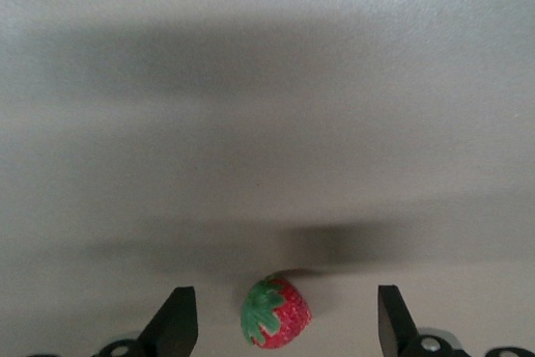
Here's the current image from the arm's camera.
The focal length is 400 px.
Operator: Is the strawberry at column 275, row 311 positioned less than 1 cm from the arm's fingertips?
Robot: no
